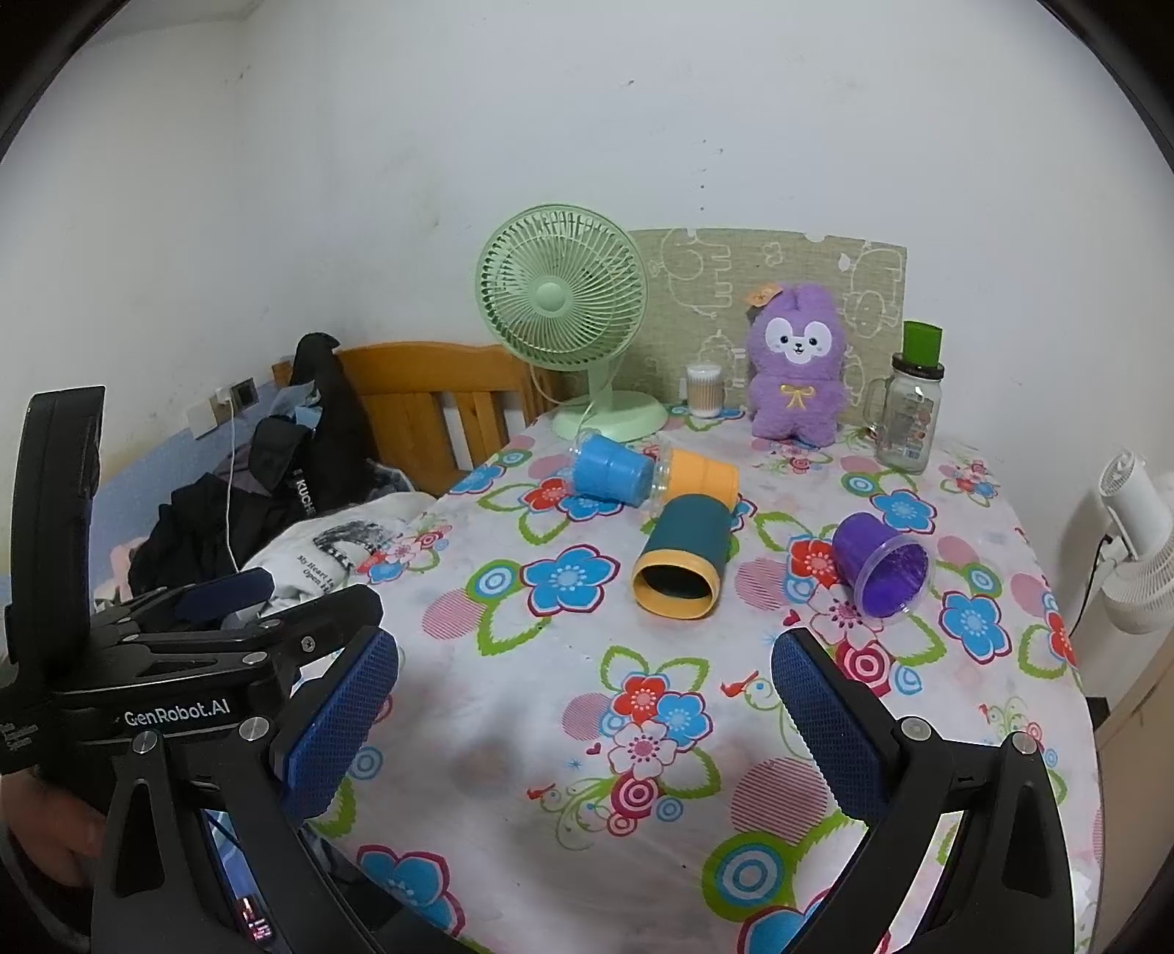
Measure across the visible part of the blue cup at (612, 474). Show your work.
Physical span ≈ 6.4 cm
Edge pixels: (605, 502), (621, 444)
Span in pixels = √((621 - 605)² + (502 - 444)²) = 60 px
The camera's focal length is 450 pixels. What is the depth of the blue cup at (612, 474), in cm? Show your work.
Distance from the camera = focal length × physical span / span in pixels = 450 × 6.4 / 60 = 48.0 cm
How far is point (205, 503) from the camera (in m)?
0.845
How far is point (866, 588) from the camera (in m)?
0.319
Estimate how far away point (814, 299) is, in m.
0.520
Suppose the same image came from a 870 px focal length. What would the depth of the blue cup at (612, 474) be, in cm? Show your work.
Distance from the camera = focal length × physical span / span in pixels = 870 × 6.4 / 60 = 92.8 cm
